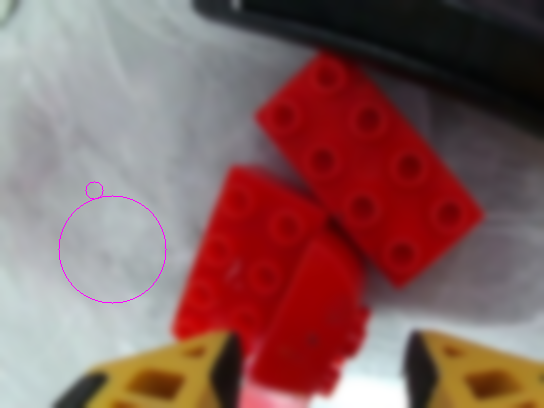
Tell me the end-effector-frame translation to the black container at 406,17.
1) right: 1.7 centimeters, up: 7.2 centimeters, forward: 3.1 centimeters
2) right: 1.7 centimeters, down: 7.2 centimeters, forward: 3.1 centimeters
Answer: 1)
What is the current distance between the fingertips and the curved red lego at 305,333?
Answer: 0.8 centimeters
